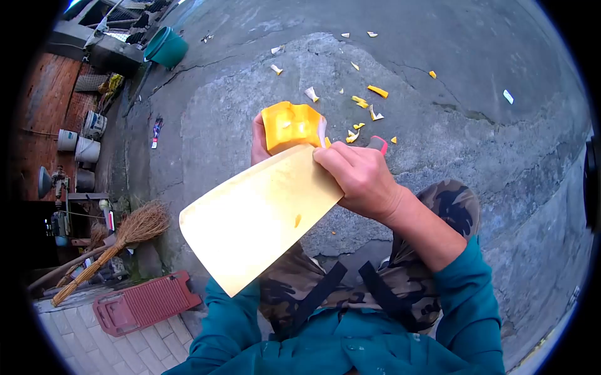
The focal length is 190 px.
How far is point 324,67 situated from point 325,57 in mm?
52

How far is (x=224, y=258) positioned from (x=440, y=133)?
675 millimetres

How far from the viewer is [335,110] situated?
60.5 cm

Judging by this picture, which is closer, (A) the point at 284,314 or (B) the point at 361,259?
(A) the point at 284,314

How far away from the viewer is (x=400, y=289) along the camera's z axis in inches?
10.55

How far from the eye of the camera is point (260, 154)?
0.859ft

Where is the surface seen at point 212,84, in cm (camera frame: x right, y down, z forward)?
(-45.5, -49.8, 77.2)

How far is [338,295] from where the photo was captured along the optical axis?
32.6 cm

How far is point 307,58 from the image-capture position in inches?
25.01

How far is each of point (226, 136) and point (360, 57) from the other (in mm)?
614

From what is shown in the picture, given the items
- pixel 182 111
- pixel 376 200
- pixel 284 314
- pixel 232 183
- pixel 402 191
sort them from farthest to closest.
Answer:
pixel 182 111 > pixel 284 314 > pixel 402 191 > pixel 376 200 > pixel 232 183

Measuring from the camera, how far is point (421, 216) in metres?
0.206

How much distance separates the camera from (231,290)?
0.116 meters

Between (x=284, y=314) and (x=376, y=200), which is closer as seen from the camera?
(x=376, y=200)

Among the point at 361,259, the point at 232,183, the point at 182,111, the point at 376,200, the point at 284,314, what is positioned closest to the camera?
the point at 232,183

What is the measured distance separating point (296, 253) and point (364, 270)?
147 mm

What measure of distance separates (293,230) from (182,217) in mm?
96

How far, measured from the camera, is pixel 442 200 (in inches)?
10.07

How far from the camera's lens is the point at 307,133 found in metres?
0.240

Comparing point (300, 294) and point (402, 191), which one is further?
point (300, 294)

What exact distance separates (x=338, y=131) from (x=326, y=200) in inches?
18.06

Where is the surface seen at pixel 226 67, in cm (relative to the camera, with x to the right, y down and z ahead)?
(-39.0, -58.7, 76.6)

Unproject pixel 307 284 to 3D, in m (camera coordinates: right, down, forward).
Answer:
(0.004, 0.192, 0.338)
